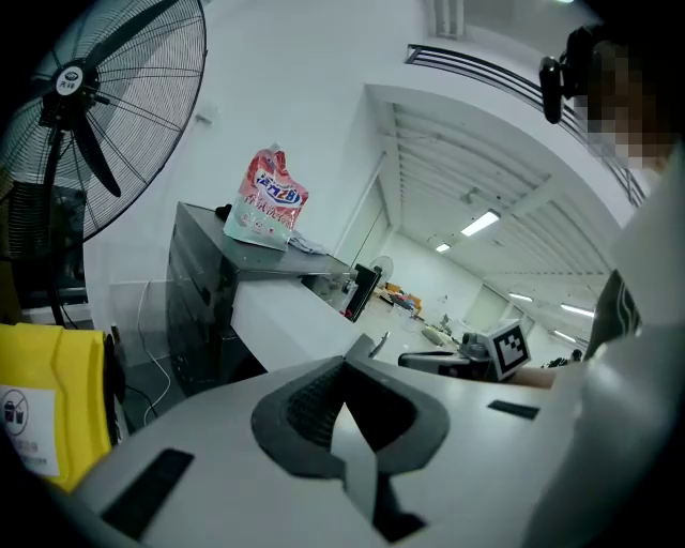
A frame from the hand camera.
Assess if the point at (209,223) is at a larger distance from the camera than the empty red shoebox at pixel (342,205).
I can't tell, because I don't see any empty red shoebox.
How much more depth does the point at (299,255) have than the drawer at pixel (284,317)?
Around 25.9 cm deeper.
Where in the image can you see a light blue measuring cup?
I can't tell, because I don't see any light blue measuring cup.
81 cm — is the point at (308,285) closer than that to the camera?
Yes
